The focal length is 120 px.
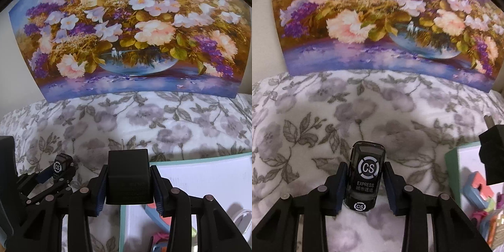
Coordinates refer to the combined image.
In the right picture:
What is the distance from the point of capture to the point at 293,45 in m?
0.171

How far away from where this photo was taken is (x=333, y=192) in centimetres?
6.9

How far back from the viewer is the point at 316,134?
16.2cm

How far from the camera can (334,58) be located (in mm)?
218

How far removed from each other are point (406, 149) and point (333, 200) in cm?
11.9

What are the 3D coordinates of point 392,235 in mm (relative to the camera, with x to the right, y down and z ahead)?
(23, 131, 106)

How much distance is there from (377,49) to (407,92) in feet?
0.341

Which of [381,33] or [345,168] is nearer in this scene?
[345,168]

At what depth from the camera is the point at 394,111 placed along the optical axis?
19.4cm

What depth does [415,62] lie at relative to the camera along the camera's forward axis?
0.236 meters

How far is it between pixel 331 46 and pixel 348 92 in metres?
0.106

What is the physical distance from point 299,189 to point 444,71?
365 mm

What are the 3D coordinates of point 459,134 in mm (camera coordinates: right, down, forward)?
(145, 13, 183)

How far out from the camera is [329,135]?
0.163m

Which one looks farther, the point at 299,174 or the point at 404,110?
the point at 404,110

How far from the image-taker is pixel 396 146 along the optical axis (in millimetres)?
161

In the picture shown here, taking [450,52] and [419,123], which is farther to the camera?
[450,52]
